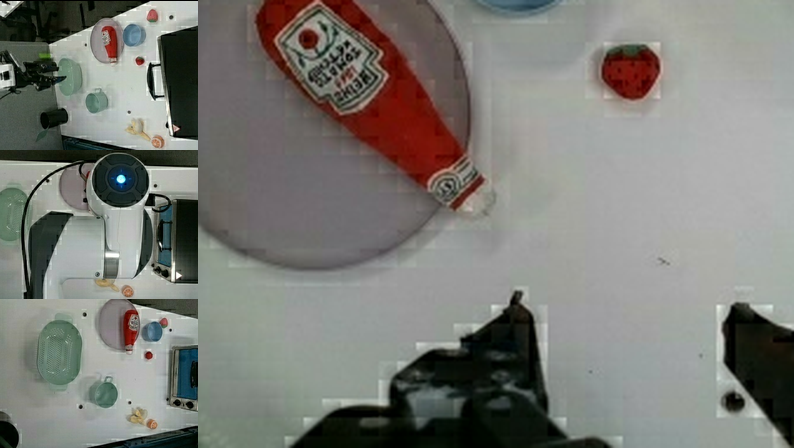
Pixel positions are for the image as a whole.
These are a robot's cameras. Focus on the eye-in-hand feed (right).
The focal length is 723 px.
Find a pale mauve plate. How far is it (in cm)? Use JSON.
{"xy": [238, 181], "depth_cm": 53.1}
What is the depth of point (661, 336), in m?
0.552
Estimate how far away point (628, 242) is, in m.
0.554
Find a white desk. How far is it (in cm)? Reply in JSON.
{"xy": [687, 200], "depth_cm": 55.6}
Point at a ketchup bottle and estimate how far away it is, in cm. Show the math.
Position in the image: (365, 90)
Opposite edges: (352, 130), (410, 72)
Apparent size = sqrt((410 - 352)**2 + (130 - 72)**2) = 82 px
Real size ~ 5.6 cm
Distance from the camera = focal length * real size / apparent size = 723 * 5.6 / 82 = 49.4 cm
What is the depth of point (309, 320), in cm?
55.2
